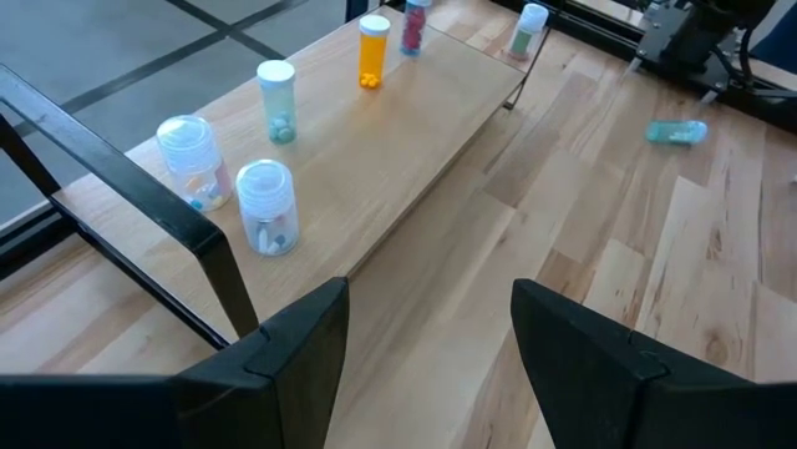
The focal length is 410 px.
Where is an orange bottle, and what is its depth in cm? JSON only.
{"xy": [375, 25], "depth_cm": 34.8}
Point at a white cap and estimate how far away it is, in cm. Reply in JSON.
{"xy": [264, 181], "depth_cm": 24.0}
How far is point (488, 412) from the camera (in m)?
0.27
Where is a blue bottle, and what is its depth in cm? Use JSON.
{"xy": [679, 132], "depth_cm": 47.3}
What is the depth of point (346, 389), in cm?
26.6
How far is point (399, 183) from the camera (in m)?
0.32
